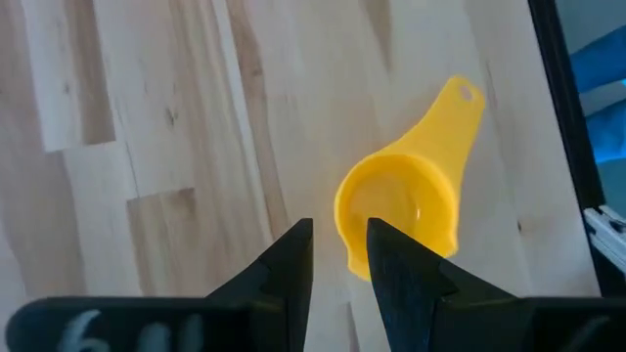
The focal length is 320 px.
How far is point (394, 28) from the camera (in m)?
0.234
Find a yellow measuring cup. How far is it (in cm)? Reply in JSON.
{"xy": [401, 186], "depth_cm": 21.5}
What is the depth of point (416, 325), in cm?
6.8
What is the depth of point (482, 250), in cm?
22.7
